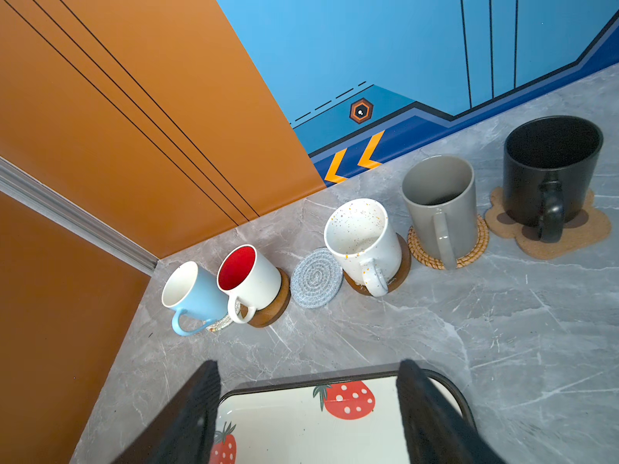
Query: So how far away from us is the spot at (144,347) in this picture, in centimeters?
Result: About 60.4 centimeters
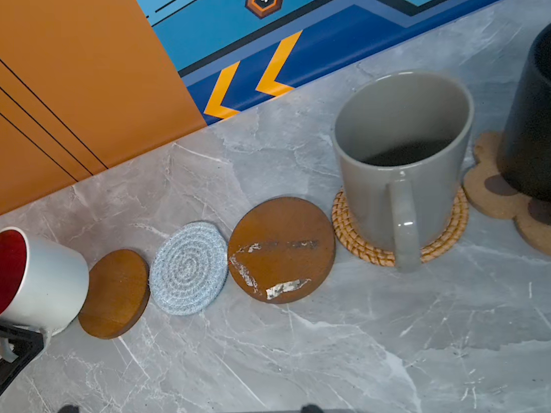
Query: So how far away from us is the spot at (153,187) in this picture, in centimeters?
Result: About 47.0 centimeters
